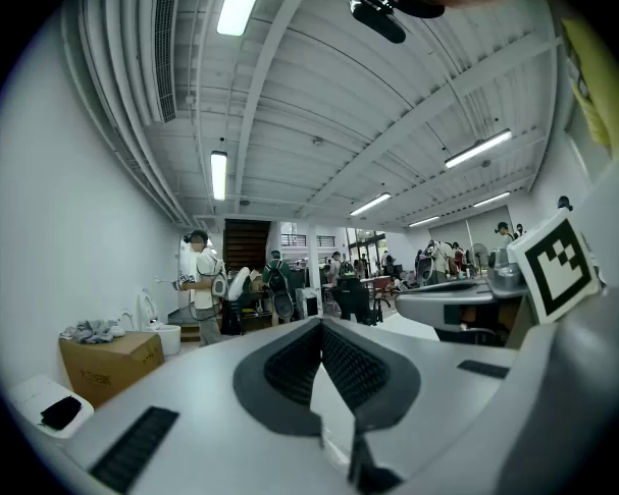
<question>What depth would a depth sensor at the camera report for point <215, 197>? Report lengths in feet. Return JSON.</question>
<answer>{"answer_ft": 7.7}</answer>
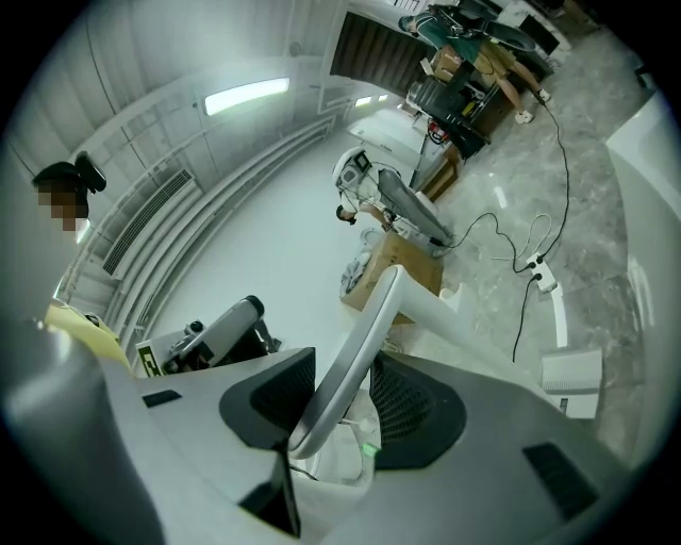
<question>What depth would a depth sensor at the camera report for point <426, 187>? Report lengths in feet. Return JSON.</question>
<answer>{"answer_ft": 8.0}</answer>
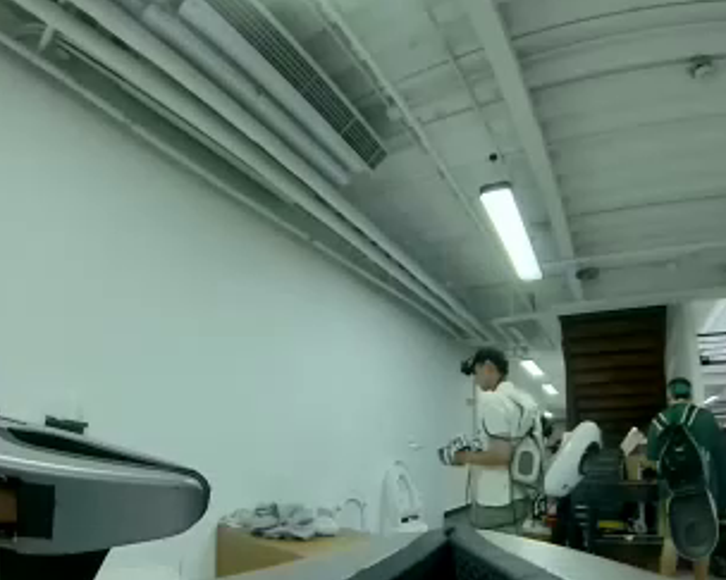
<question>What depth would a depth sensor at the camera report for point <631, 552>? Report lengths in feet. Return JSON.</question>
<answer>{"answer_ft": 6.6}</answer>
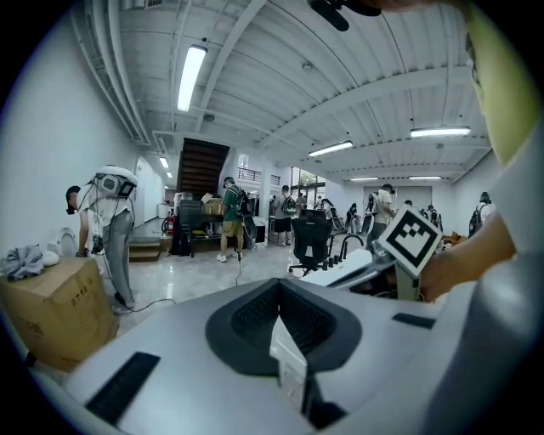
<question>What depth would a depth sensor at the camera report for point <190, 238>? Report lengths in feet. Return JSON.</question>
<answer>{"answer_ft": 7.4}</answer>
